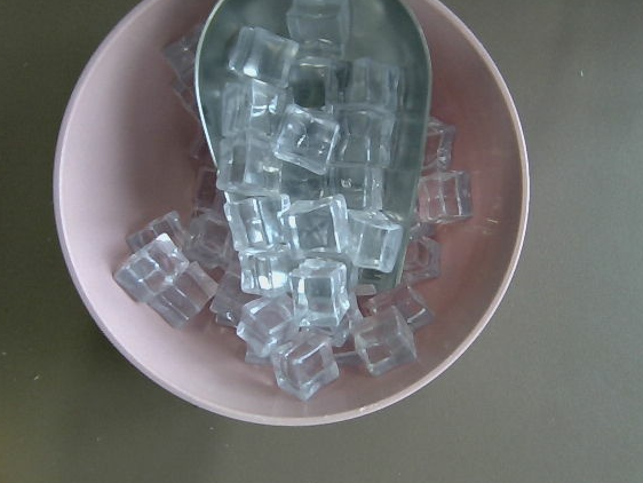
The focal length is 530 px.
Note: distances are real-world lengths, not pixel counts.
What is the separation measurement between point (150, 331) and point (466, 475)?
8.39 inches

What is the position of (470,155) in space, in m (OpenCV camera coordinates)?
(0.075, -0.043, 0.265)

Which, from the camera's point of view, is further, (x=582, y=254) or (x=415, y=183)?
(x=582, y=254)

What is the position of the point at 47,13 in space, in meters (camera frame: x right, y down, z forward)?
(-0.165, -0.138, 0.319)

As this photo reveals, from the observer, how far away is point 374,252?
230 millimetres

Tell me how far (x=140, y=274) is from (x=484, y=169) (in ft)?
0.57

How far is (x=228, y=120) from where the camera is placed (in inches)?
9.26

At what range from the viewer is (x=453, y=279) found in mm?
268

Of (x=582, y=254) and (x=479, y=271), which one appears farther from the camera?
(x=582, y=254)

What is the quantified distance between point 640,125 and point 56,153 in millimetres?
326

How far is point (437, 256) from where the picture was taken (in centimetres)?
28.1

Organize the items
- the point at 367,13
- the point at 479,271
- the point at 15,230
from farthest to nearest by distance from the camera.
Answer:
the point at 15,230 → the point at 479,271 → the point at 367,13

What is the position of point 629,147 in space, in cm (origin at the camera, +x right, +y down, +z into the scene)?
(18.9, -5.8, 32.6)

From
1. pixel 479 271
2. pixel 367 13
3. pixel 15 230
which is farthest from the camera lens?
pixel 15 230

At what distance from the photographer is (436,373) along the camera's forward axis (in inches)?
8.84

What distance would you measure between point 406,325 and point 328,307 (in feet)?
0.13

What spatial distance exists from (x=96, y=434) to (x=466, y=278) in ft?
0.78

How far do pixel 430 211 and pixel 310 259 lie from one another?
7.4cm

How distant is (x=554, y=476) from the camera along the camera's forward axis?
326mm

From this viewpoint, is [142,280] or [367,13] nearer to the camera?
[367,13]

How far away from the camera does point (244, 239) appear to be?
0.24 m

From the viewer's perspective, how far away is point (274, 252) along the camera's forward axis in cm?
23.4

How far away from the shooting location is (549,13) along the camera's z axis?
0.33 metres
